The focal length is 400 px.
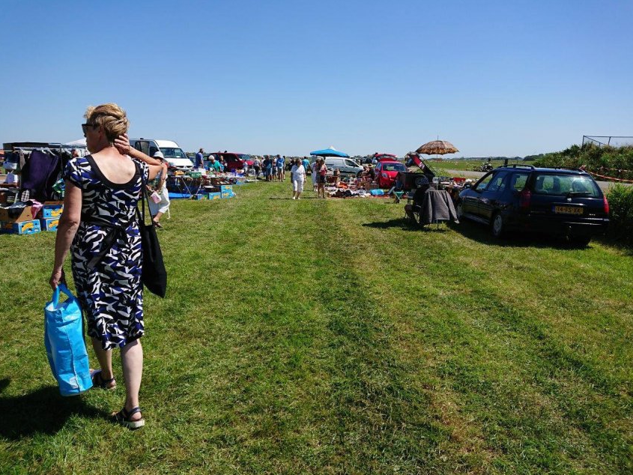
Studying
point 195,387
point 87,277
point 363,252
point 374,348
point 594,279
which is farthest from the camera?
point 363,252

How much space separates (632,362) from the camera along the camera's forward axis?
364 centimetres

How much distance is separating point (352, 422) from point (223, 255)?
15.3 ft

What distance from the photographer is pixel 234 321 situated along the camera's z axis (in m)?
4.30

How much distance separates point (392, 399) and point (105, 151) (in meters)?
2.65

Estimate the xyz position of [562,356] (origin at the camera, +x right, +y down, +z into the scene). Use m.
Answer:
(2.30, 1.12, 3.70)

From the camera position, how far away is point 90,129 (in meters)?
2.45

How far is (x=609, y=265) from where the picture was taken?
273 inches

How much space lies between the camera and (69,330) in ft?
8.04

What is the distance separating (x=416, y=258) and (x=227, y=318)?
383 centimetres

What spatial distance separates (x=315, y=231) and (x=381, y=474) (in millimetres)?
7116

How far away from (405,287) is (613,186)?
8430mm

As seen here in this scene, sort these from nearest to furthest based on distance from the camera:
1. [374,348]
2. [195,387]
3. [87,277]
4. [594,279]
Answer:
[87,277] < [195,387] < [374,348] < [594,279]

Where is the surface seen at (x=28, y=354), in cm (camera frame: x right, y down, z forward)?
(-258, 105, 354)

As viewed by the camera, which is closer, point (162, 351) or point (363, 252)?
point (162, 351)

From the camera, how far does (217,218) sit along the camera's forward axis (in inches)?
429

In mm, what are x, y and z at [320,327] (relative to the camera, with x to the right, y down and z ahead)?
(39, 944, 4168)

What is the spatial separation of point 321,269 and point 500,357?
3.10 m

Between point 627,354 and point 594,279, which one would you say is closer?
point 627,354

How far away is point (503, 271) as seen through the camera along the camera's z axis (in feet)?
20.7

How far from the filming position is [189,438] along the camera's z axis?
261 cm

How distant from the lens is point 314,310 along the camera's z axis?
4.60m

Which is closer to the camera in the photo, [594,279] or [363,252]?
[594,279]
